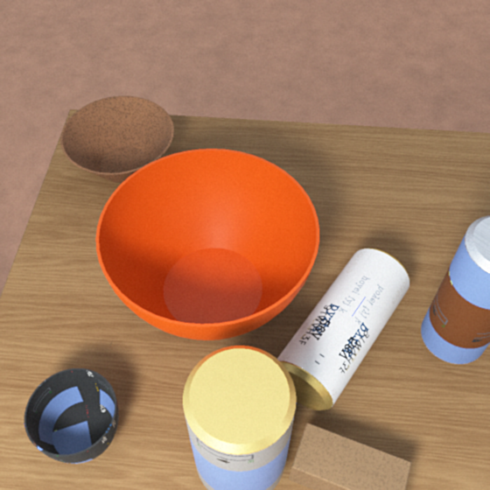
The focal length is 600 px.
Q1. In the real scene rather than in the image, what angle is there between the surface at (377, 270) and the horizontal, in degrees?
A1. 4 degrees

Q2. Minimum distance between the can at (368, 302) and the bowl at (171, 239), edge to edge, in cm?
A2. 2.1cm

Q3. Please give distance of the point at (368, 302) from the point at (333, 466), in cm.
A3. 12.5cm

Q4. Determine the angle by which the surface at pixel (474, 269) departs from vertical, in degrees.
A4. 1 degree

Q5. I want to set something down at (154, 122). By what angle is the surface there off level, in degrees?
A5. 56 degrees

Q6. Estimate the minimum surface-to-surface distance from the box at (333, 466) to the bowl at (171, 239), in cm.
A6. 7.6cm

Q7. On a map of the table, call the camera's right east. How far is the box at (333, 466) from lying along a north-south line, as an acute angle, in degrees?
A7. 69 degrees

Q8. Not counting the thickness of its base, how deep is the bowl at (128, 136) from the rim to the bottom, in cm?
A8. 4.2cm

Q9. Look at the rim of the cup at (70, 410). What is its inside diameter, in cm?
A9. 6.1cm

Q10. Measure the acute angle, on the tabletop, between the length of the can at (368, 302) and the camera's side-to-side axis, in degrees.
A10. 55 degrees

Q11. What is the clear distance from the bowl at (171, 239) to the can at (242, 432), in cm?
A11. 3.0cm

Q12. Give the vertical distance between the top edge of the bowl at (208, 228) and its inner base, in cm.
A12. 8.6cm

